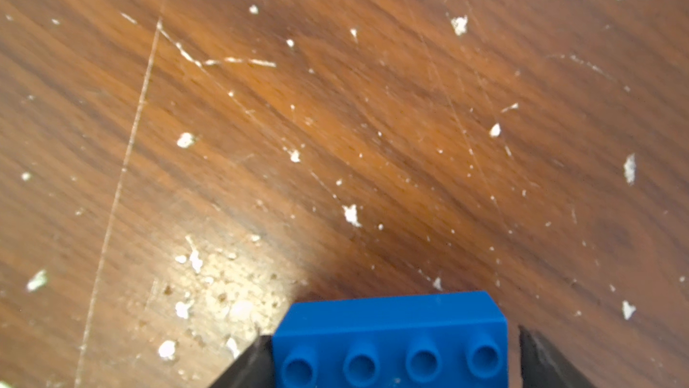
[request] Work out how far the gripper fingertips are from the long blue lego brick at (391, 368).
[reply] The fingertips are 1.1 cm from the long blue lego brick at (391, 368).
